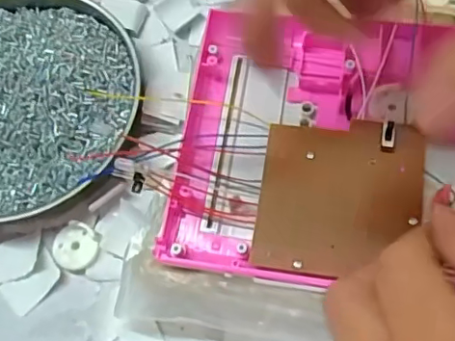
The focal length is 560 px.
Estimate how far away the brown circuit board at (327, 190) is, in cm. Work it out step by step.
Edge pixels: (258, 199), (422, 199)
Physical span ~ 7.4 cm
Span in the image = 422 - 258 = 164 px
Depth = focal length * physical span / span in the image = 560 * 7.4 / 164 = 25.3 cm
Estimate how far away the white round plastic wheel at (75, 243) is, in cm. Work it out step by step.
Edge pixels: (74, 220), (74, 273)
Physical span ~ 2.7 cm
Span in the image = 273 - 220 = 53 px
Depth = focal length * physical span / span in the image = 560 * 2.7 / 53 = 28.5 cm
